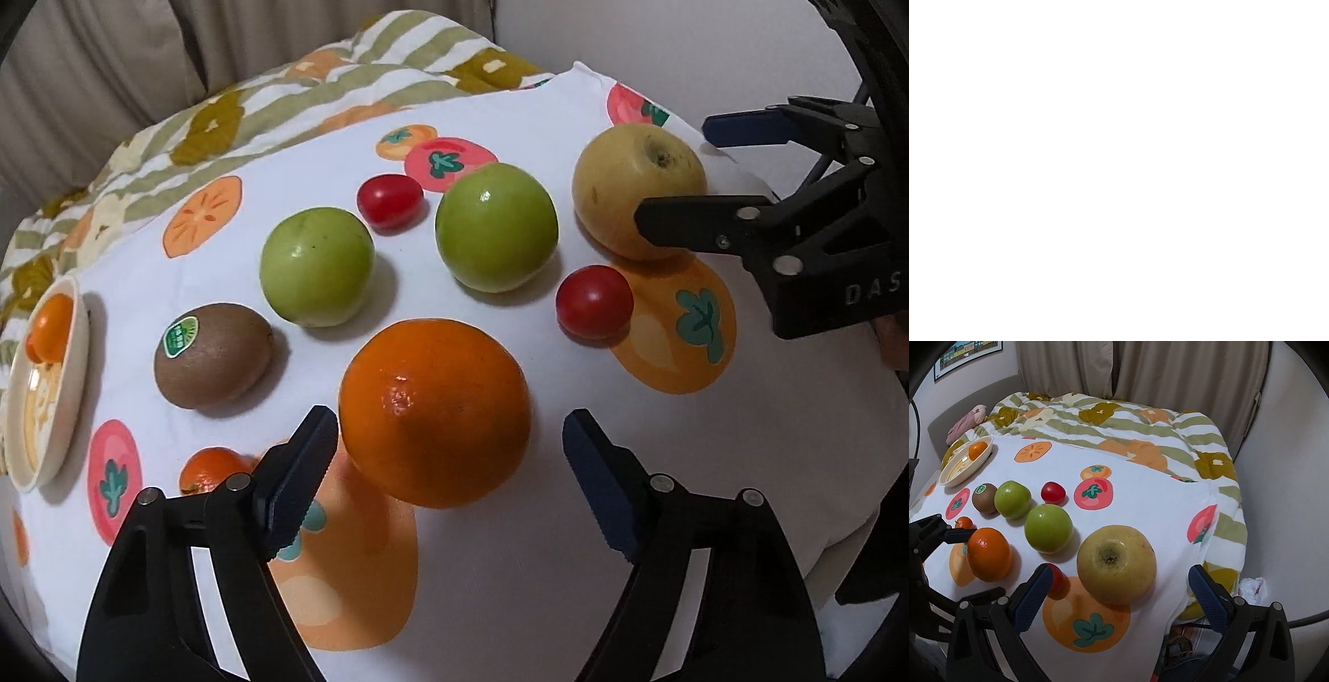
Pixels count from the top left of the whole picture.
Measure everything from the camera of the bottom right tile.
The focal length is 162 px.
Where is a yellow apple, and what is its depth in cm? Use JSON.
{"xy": [1116, 566], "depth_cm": 11.3}
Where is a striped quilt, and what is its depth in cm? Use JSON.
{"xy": [1119, 417], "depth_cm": 68.0}
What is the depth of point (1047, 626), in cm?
12.7
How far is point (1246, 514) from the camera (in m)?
0.681
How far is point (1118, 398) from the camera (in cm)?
97.2
